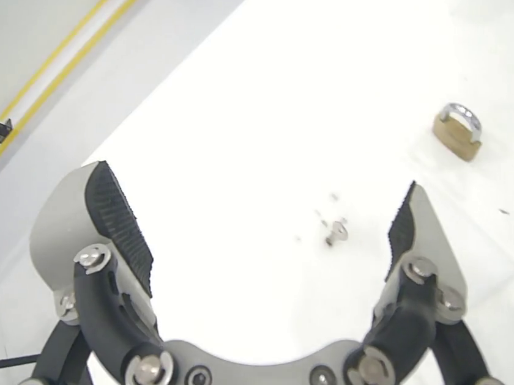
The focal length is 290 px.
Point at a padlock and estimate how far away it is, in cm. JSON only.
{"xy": [456, 131], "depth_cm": 25.1}
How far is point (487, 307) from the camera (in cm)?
22.9
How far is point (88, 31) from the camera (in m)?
1.797
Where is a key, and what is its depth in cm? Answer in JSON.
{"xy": [335, 234], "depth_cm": 29.4}
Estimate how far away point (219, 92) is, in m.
0.416
